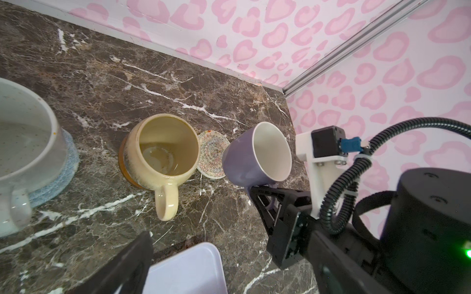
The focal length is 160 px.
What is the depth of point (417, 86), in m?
0.427
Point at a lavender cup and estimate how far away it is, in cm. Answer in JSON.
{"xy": [255, 155], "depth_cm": 22.2}
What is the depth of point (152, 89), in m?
0.334
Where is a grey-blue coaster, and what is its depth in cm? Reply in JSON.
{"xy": [71, 168], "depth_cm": 22.4}
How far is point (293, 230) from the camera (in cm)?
16.4
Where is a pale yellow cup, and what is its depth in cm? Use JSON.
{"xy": [163, 153], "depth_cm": 29.4}
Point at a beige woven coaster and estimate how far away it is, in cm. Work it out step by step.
Location: (212, 153)
Edge pixels: (212, 178), (214, 130)
Span in pixels = √((214 - 212)² + (178 - 130)²) = 48 px
Physical span ≈ 10.4 cm
Depth = focal length × physical span / span in pixels = 160 × 10.4 / 48 = 34.7 cm
